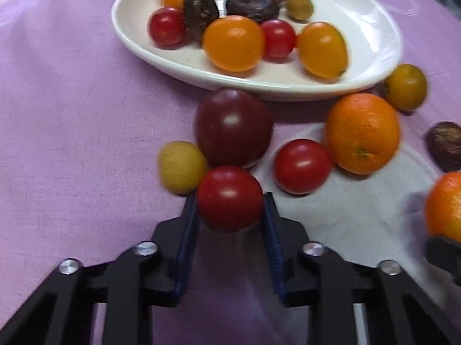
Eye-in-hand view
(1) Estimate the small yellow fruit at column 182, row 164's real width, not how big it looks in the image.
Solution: 23 mm
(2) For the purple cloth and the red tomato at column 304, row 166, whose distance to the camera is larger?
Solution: the purple cloth
